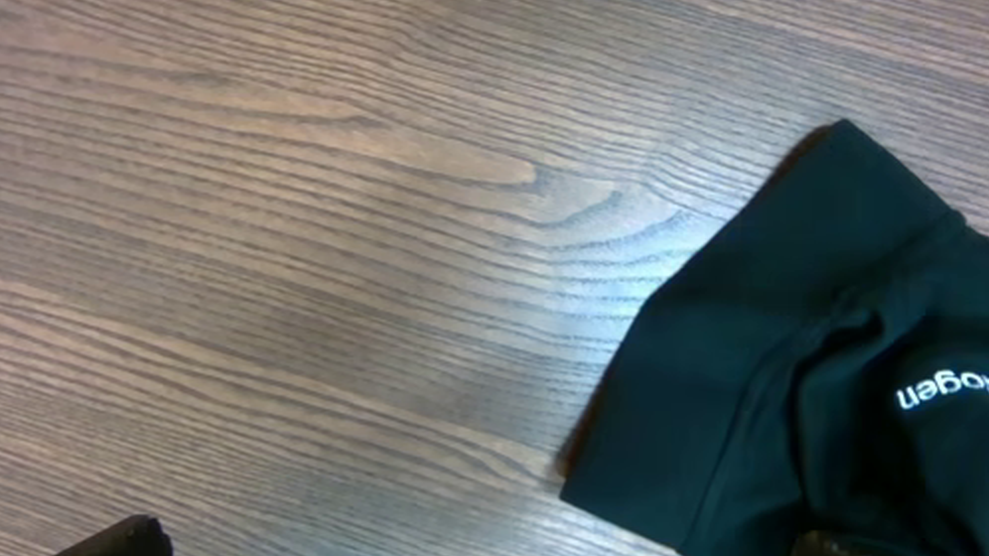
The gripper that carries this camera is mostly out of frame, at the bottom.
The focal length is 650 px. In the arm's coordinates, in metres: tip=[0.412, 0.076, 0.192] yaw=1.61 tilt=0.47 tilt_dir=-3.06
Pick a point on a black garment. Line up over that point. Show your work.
Black garment: at (845, 394)
Spot straight below the gripper: (488, 403)
Error right in the picture: about 0.148 m
Error up in the picture: about 0.008 m
Picture right, in the arm's axes = (cos(yaw), sin(yaw)) = (cos(1.61), sin(1.61)) = (-0.039, 0.999)
Picture up, in the arm's axes = (-sin(yaw), cos(yaw)) = (-0.999, -0.039)
Move = error right * picture right + error up * picture up = 0.148 * (-0.039, 0.999) + 0.008 * (-0.999, -0.039) = (-0.014, 0.148) m
Target = tip + move = (0.412, 0.076) + (-0.014, 0.148) = (0.398, 0.224) m
Length of the move = sqrt((-0.014)^2 + 0.148^2) = 0.149 m
Lined up already (within 0.02 m)? 0.149 >= 0.02, so no
